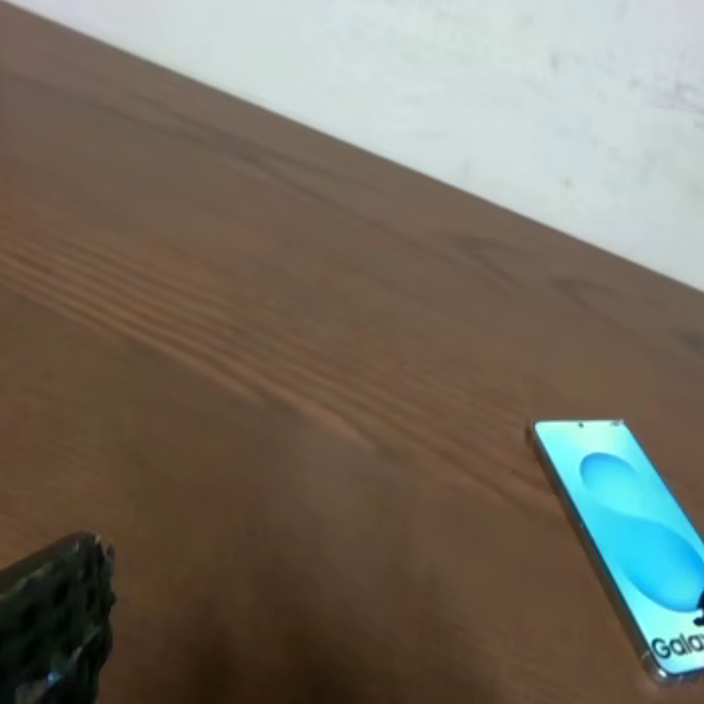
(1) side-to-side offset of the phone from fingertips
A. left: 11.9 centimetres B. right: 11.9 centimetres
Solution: B.
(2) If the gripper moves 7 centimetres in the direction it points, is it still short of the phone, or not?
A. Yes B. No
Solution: A.
